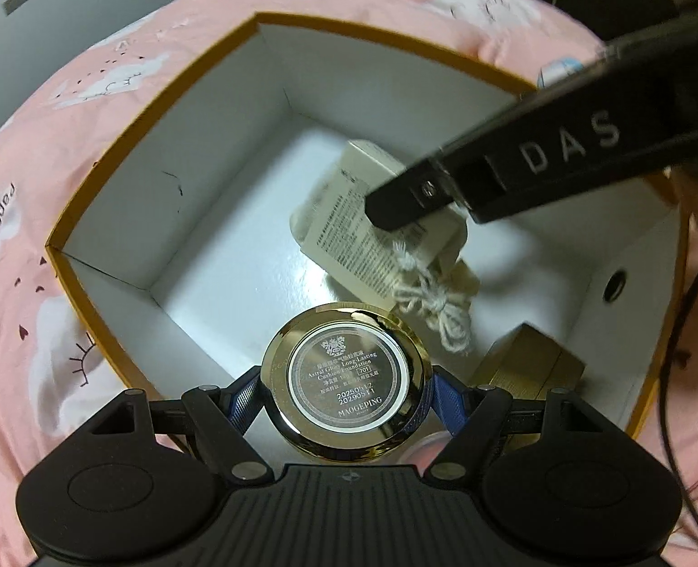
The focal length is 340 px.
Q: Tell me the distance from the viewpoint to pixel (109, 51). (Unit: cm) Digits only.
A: 53.1
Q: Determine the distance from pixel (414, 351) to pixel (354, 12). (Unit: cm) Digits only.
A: 33.4
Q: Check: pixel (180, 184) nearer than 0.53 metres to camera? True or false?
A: True.
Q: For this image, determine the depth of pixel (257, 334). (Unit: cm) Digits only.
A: 22.0
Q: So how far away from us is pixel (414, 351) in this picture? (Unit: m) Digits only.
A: 0.132
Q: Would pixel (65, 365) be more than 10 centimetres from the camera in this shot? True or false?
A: True.
